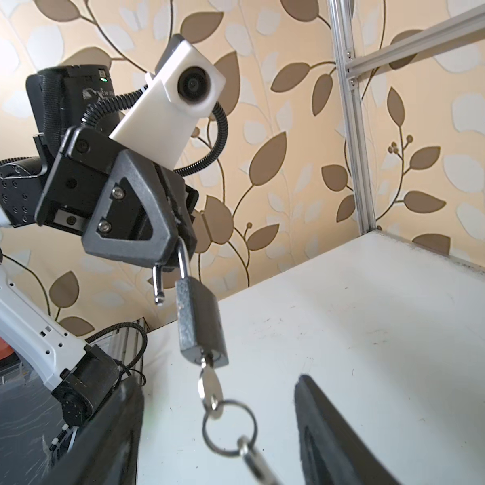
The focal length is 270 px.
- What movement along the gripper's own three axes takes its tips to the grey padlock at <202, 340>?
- Move the gripper 0.005 metres to the left, 0.011 metres up and 0.011 metres forward.
